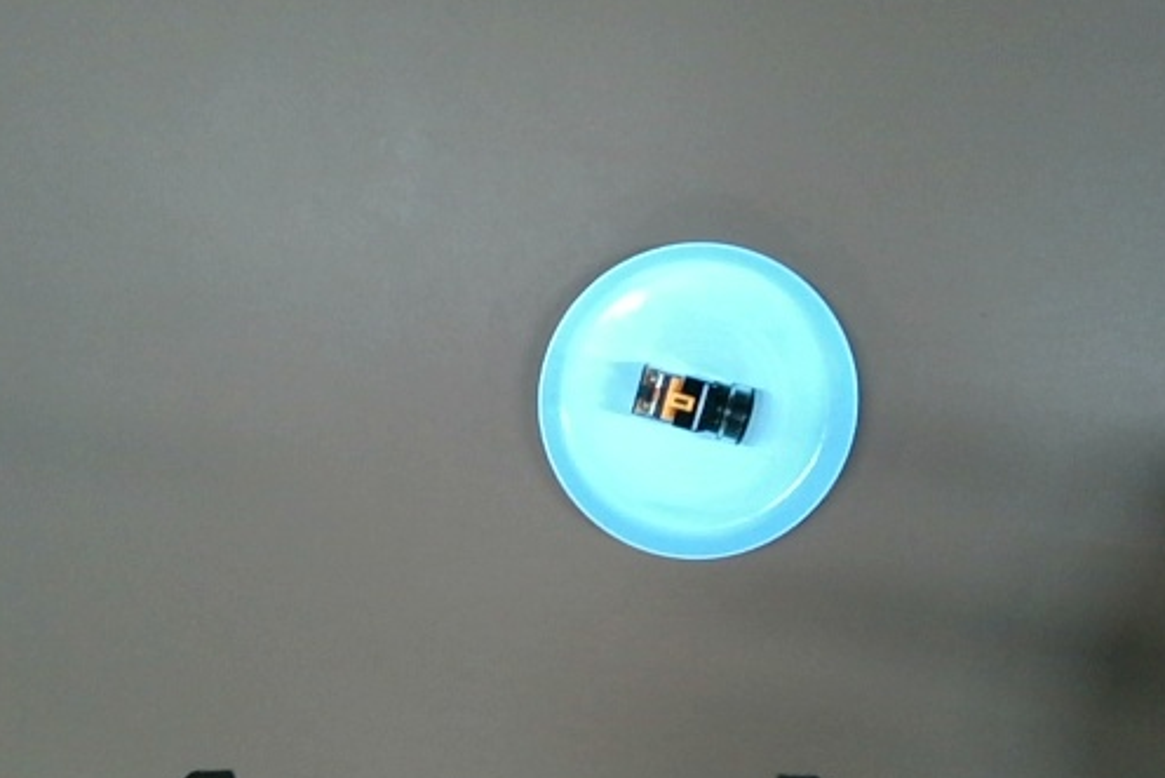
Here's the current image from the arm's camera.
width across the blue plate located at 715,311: 186 mm.
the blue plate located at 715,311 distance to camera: 534 mm.
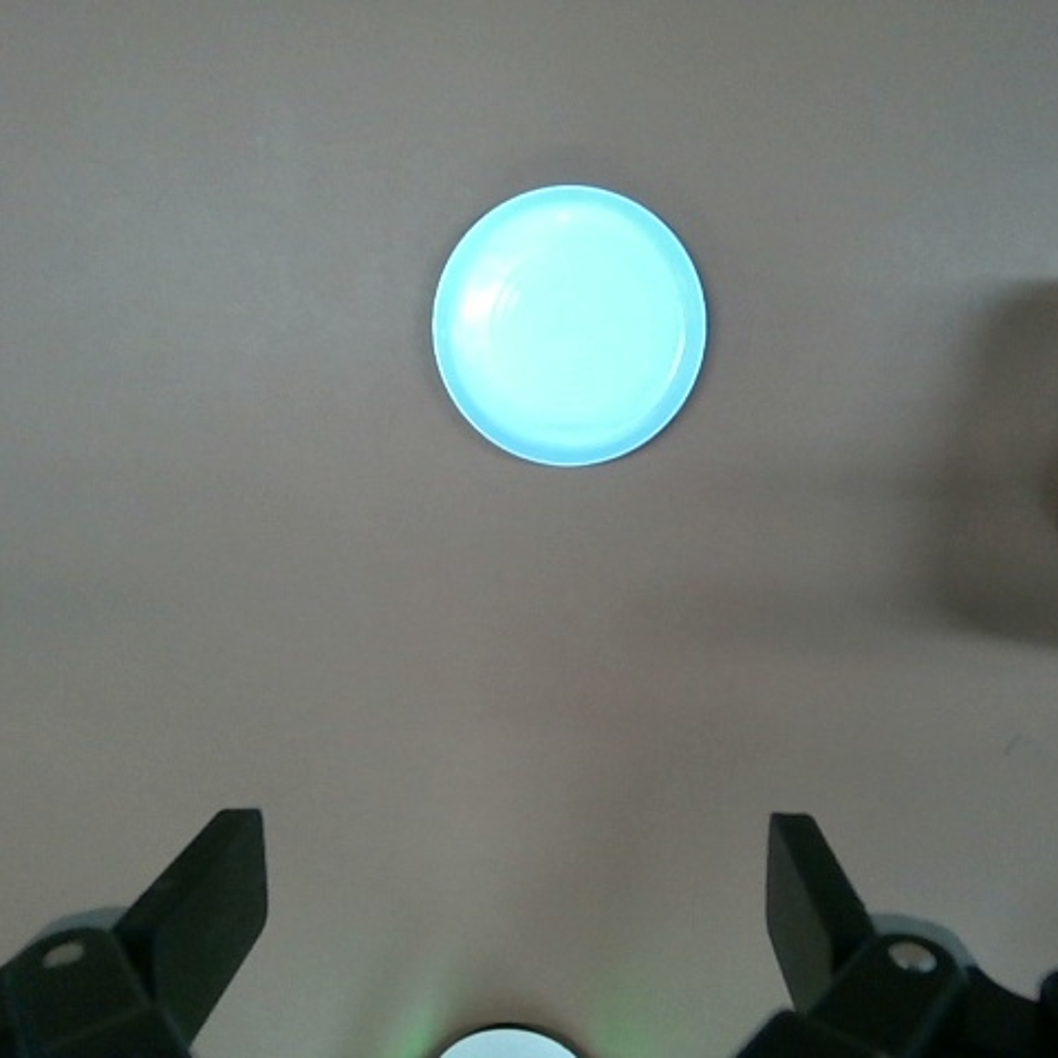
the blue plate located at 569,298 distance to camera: 584 mm.
